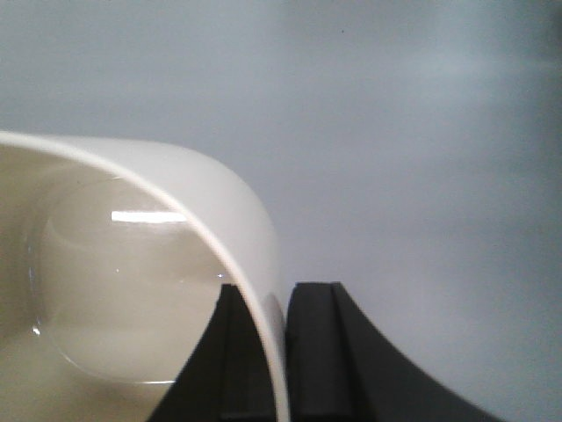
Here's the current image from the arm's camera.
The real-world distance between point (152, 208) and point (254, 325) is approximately 0.080 metres.
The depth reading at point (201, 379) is 0.076 metres.
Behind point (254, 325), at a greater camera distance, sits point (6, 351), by 0.060 metres.
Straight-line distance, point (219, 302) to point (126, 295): 0.076 metres.
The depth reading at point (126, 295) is 0.162 metres.
